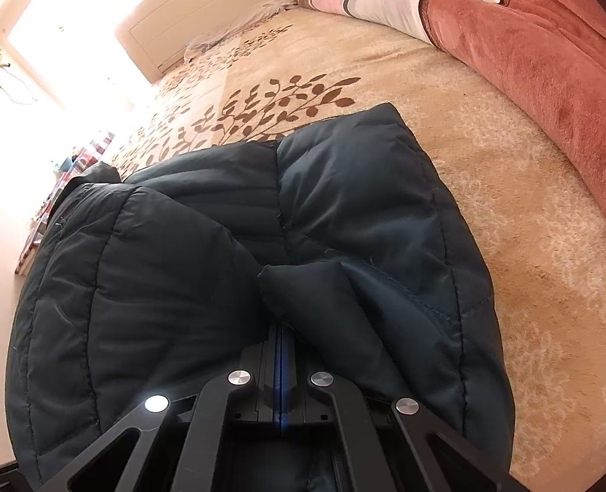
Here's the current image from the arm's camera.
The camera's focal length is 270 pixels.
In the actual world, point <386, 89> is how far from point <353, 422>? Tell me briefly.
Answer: Roughly 29.6 centimeters in a straight line.
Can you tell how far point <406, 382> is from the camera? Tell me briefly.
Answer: 8.5 centimeters from the camera.
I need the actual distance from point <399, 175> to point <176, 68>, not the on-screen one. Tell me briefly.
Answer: Somewhere around 179.5 centimeters.
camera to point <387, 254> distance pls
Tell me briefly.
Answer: Maybe 10.3 centimeters.
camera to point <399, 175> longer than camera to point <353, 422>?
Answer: yes
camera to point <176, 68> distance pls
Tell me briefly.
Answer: The depth is 127.5 centimeters.
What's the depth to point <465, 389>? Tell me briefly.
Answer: 7.1 centimeters or so.
